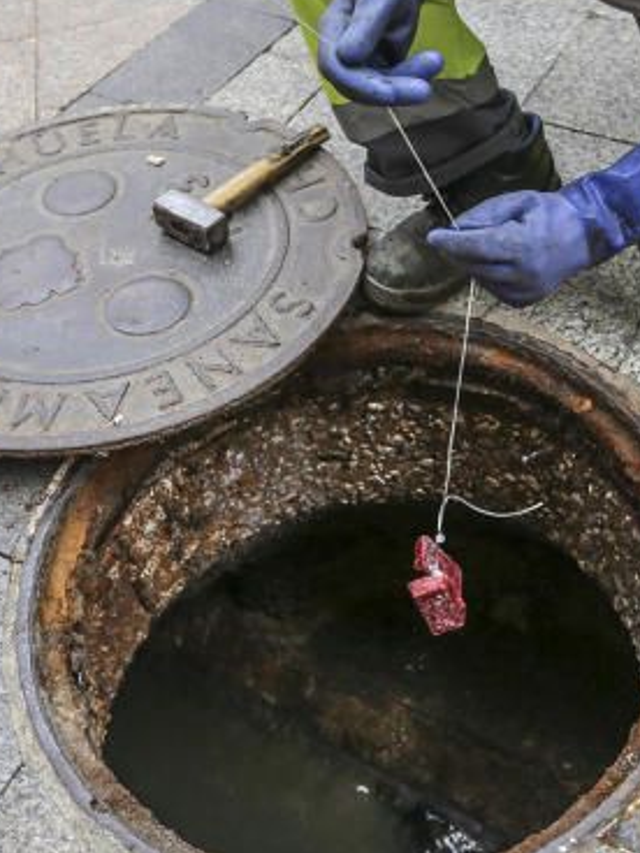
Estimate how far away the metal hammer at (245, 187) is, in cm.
261.5
